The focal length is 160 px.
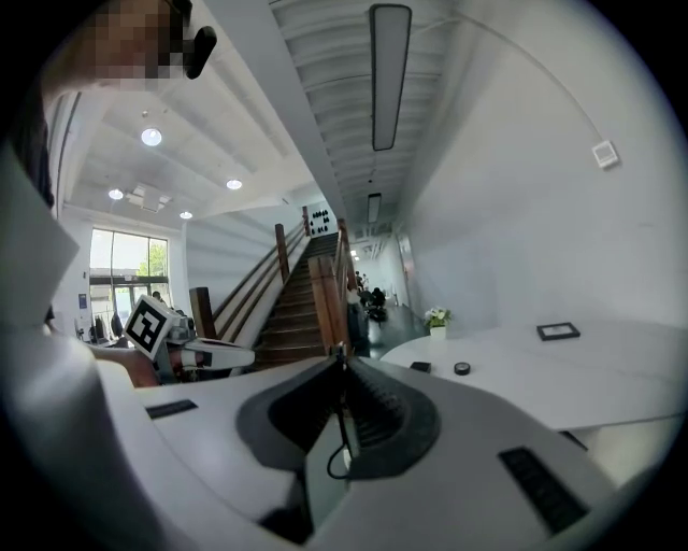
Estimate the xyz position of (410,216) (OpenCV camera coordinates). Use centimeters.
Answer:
(117.0, -109.0, 272.0)

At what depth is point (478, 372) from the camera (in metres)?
0.351

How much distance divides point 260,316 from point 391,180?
3.080 metres

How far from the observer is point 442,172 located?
52.76 inches

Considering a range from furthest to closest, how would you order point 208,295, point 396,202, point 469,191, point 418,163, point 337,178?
point 396,202 → point 337,178 → point 418,163 → point 208,295 → point 469,191

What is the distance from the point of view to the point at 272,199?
5353 millimetres

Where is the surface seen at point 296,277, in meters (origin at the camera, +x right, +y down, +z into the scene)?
(-1.040, 0.006, 3.304)

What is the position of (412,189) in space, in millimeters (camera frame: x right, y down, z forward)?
(1058, -1381, 2280)

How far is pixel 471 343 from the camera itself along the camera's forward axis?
0.519 m

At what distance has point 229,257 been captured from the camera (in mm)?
1930

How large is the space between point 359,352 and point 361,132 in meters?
2.901

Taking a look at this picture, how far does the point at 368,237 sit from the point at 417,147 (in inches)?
130.30

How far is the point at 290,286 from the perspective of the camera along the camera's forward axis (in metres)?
3.055

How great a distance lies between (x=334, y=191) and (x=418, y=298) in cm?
258.2

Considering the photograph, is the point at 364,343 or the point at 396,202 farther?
the point at 396,202

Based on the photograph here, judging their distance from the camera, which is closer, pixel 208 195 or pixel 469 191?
pixel 469 191

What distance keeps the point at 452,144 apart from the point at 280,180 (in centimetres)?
554.0

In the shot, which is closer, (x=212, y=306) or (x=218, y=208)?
(x=212, y=306)

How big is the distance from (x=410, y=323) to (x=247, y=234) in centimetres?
345.8

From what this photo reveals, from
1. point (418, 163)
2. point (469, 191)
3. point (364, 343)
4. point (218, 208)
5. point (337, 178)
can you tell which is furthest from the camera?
point (218, 208)

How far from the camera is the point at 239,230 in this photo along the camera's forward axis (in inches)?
86.64

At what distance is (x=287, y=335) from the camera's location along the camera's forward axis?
204.1 cm

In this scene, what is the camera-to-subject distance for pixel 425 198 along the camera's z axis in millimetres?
1933
